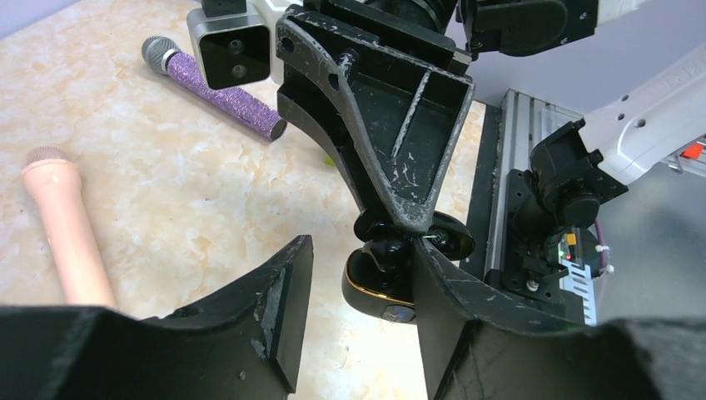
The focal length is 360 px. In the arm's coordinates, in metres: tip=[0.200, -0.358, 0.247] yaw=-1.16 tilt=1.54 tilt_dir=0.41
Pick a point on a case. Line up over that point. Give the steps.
Case: pixel (376, 287)
Spot straight below the gripper: (320, 377)
Gap right in the image ≈ 0.008 m
Gap up in the image ≈ -0.013 m (measured parallel to the ground, though from here the point appears above the landing spot)
Image right, in the arm's axes = (cos(yaw), sin(yaw)) = (cos(-1.16), sin(-1.16)) = (0.399, -0.917)
Image up, in the arm's axes = (-sin(yaw), cos(yaw)) = (0.917, 0.399)
Move = gap right × image right + gap up × image up = 0.008 × (0.399, -0.917) + (-0.013) × (0.917, 0.399) = (-0.009, -0.013) m
New position = tip + move = (0.200, -0.358) + (-0.009, -0.013) = (0.191, -0.371) m
Length of the move = √((-0.009)² + (-0.013)²) = 0.016 m
Lined up already (within 0.02 m)? 0.016 < 0.02, so yes
